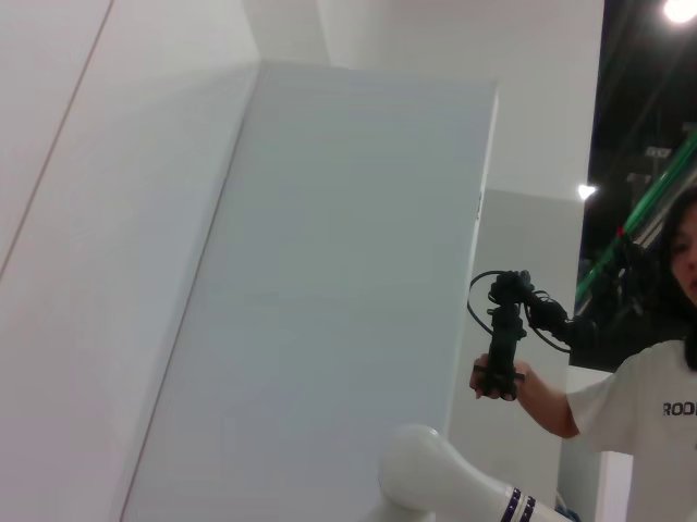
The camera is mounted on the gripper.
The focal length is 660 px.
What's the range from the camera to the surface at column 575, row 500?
about 206.2 cm
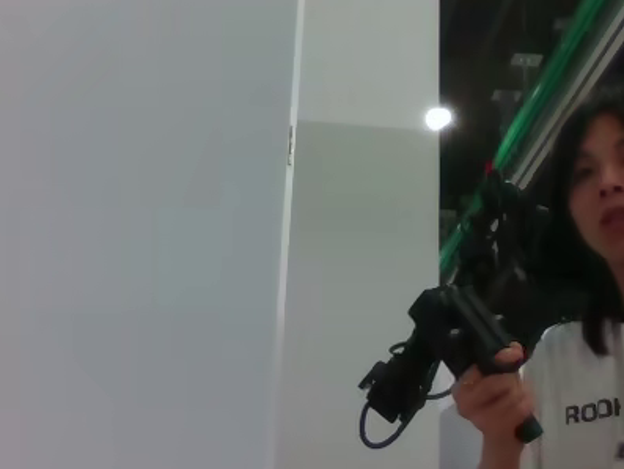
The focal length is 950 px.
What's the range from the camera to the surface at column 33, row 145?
about 93.0 cm
